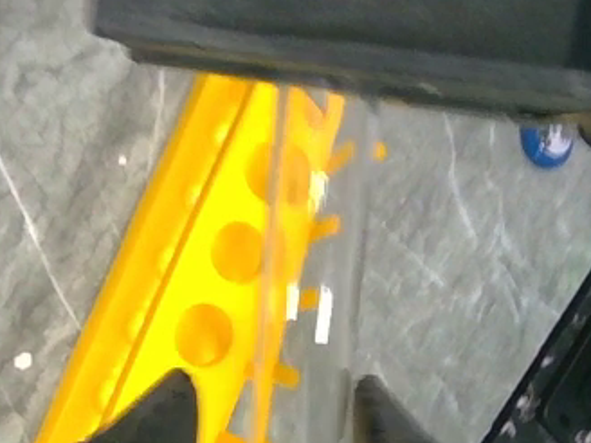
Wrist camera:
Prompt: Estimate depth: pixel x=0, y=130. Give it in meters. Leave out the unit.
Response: 0.331

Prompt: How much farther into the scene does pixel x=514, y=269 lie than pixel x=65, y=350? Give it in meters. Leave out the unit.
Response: 0.121

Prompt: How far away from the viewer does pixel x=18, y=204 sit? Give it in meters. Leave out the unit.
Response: 0.331

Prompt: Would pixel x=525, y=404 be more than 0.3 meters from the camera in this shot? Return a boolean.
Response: true

